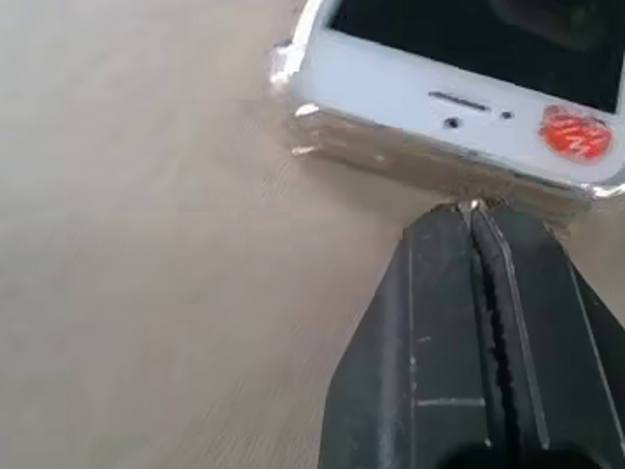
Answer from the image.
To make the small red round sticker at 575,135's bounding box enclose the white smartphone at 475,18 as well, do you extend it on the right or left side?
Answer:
left
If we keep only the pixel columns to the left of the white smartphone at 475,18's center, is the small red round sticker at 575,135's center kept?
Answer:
no
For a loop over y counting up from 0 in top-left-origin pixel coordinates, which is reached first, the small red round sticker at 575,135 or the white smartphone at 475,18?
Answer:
the white smartphone
